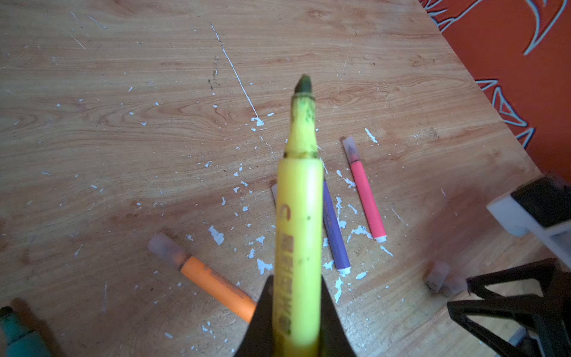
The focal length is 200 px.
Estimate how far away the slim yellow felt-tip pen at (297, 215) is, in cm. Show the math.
True size ≈ 1.4 cm
Edges: (276, 215), (321, 216)
Apparent size = √((321 - 276)² + (216 - 215)²) = 45 px
Distance from the camera = focal length × true size / apparent size = 200 × 1.4 / 45 = 6.2 cm
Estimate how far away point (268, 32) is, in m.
0.331
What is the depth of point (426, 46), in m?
0.466
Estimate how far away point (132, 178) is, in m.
0.200
